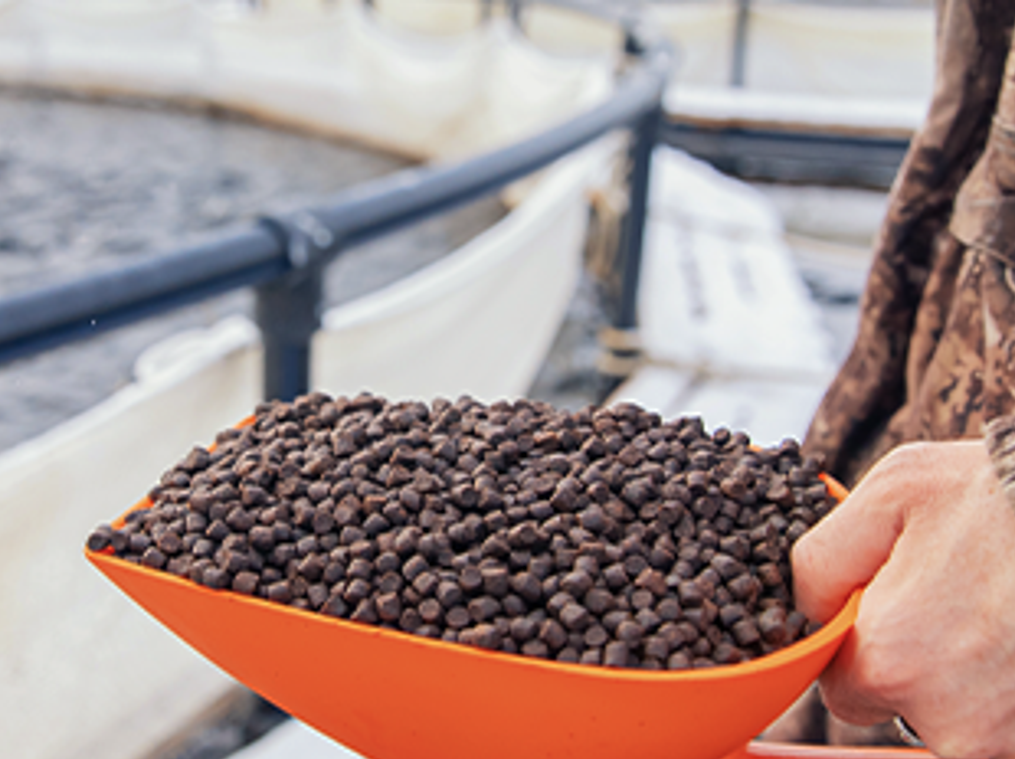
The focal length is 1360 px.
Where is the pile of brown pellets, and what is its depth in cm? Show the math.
Position in the image: (496, 528)
Edge pixels: (103, 528), (784, 547)
Size in the image = sqrt((784 - 103)^2 + (547 - 528)^2) = 681 px
Real size: about 21.4 cm
Distance from the camera = focal length * real size / size in the image = 1360 * 21.4 / 681 = 42.7 cm
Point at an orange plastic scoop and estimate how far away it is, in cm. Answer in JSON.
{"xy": [620, 721], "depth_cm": 36.9}
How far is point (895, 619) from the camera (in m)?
0.370
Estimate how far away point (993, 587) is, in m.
0.356
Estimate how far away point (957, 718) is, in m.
0.368
